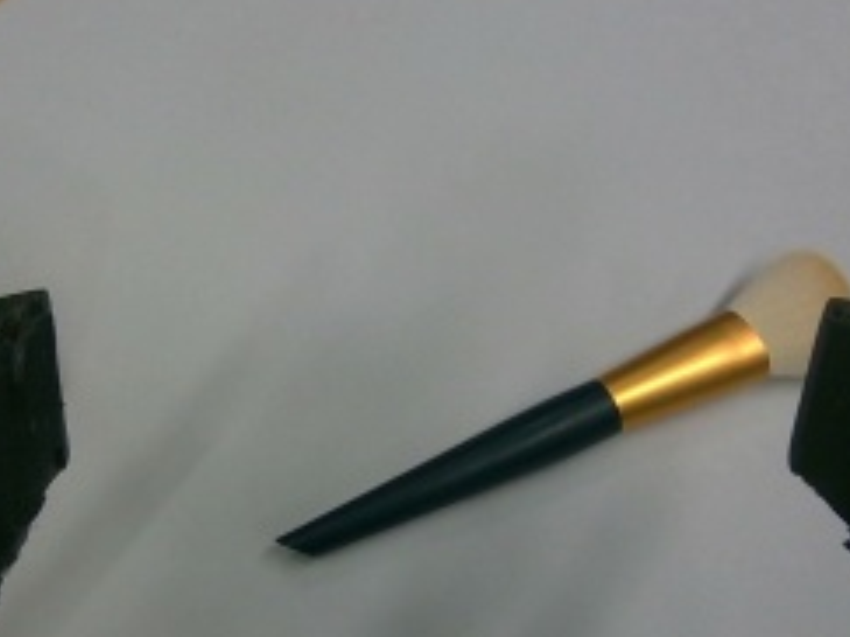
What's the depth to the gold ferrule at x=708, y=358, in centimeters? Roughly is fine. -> It's about 21 cm away.
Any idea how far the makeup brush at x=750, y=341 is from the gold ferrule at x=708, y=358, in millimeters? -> It comes to 13 mm.
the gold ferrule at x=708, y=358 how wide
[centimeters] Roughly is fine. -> The gold ferrule at x=708, y=358: about 2 cm.
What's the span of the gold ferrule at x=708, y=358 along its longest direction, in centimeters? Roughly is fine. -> Estimated 4 cm.
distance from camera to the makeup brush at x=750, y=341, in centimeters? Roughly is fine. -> It's about 21 cm away.
